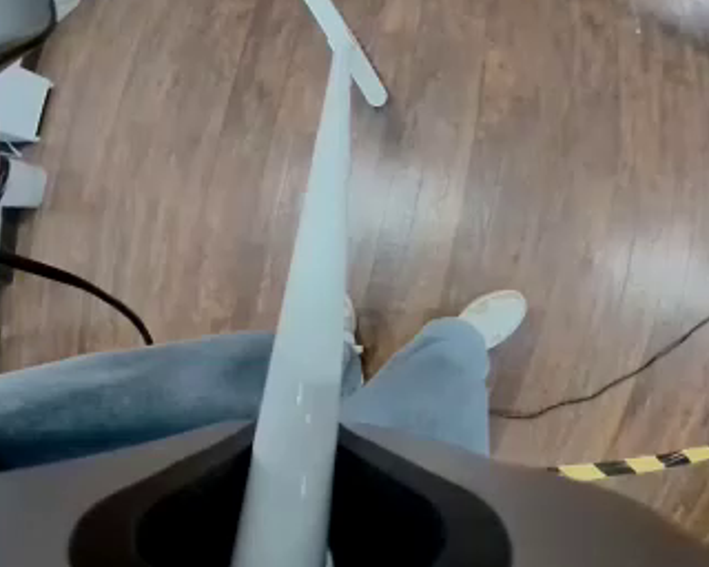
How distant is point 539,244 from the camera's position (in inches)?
27.64

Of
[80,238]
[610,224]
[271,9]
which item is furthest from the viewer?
[80,238]

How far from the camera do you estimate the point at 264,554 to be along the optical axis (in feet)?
0.24

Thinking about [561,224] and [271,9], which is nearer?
[561,224]

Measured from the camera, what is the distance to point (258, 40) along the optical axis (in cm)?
79.2

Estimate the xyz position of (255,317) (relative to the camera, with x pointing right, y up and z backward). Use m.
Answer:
(-0.255, -0.092, -0.848)

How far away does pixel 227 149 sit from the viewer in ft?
2.73

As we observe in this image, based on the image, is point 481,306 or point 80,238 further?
point 80,238

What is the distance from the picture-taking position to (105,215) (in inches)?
37.22

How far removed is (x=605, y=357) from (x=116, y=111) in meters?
1.62

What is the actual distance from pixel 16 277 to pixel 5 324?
0.30m

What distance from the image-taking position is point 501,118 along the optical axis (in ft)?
2.28

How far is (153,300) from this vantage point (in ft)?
3.00

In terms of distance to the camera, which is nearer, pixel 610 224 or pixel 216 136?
pixel 610 224

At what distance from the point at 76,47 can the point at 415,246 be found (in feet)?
5.44

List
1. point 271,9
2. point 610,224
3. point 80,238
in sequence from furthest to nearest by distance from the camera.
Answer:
1. point 80,238
2. point 271,9
3. point 610,224

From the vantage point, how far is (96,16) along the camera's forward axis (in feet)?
3.04

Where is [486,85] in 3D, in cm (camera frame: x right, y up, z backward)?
(32.0, 45.2, -69.4)

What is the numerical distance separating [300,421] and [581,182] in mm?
821

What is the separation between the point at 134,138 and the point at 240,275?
62.8cm

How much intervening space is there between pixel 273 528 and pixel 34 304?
1.69 m

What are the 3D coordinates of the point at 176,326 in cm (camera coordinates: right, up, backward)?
(-52.3, -13.6, -90.3)

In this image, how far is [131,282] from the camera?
93.2 cm
